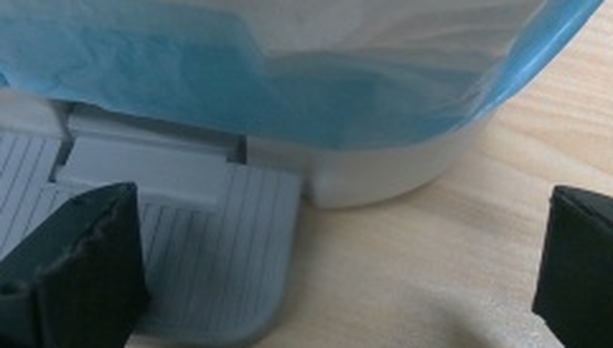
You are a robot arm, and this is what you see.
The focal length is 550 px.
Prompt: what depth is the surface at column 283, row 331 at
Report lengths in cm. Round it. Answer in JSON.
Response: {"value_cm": 11}

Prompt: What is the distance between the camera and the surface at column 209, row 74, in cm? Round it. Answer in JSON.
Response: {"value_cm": 9}

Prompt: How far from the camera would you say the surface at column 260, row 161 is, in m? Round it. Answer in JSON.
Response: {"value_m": 0.11}

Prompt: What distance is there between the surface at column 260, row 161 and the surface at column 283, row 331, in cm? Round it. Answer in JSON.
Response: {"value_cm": 4}

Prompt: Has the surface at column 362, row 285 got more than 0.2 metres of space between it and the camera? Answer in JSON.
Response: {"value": false}

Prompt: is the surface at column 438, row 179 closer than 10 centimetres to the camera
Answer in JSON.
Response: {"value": false}

